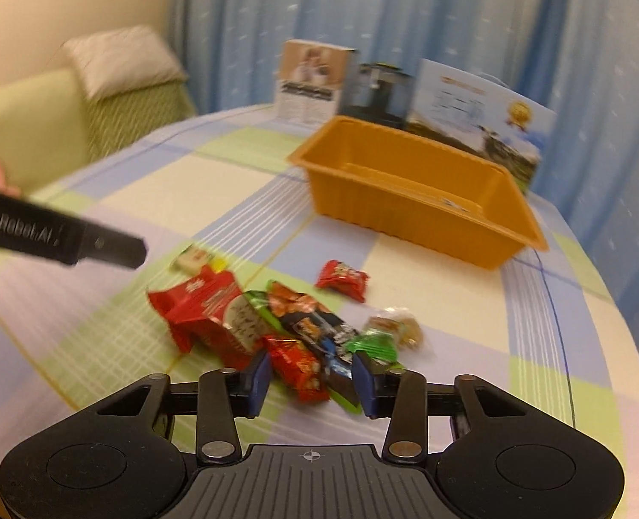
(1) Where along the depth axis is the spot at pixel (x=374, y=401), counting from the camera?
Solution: About 8.9cm.
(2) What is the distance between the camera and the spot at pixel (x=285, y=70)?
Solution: Around 57.0cm.
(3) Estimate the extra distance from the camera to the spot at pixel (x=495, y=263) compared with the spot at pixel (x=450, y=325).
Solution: Something like 6.6cm.
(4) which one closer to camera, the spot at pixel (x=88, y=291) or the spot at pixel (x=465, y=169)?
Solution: Closer: the spot at pixel (x=88, y=291)
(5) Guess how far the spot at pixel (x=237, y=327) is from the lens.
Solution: 16.0cm, roughly.
